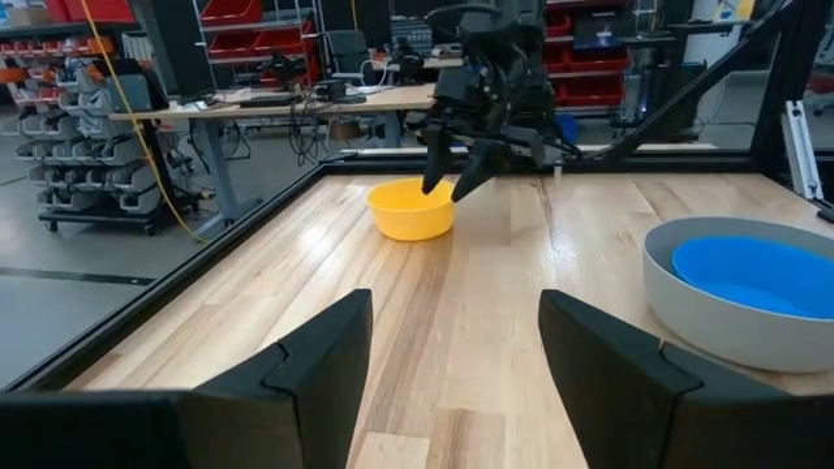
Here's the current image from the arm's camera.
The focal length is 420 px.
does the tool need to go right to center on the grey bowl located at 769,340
yes

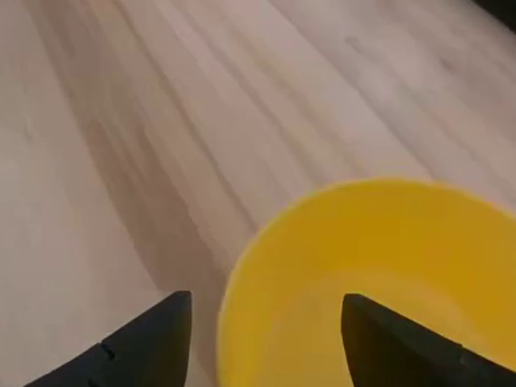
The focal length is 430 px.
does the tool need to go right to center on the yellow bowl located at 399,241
yes

